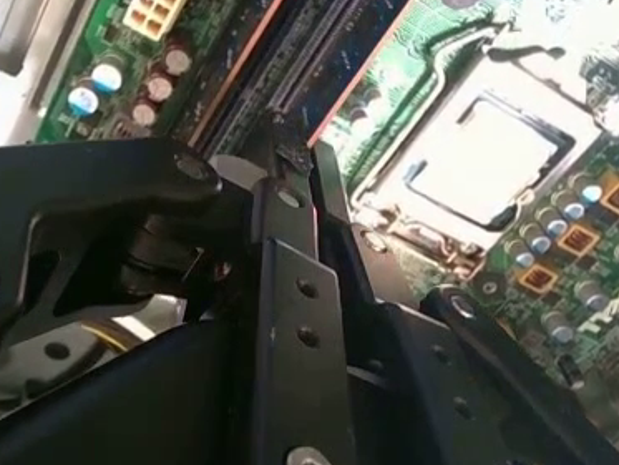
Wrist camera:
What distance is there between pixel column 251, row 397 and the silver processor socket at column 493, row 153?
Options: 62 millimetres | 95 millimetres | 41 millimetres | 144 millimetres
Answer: 144 millimetres
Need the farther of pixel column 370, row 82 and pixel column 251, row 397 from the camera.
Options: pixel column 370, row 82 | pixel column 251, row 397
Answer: pixel column 370, row 82
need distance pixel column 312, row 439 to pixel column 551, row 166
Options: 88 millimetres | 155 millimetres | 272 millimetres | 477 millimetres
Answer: 155 millimetres
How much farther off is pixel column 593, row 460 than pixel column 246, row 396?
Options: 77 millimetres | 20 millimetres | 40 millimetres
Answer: 20 millimetres
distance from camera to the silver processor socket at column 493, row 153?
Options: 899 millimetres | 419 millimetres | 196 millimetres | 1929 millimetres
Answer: 196 millimetres
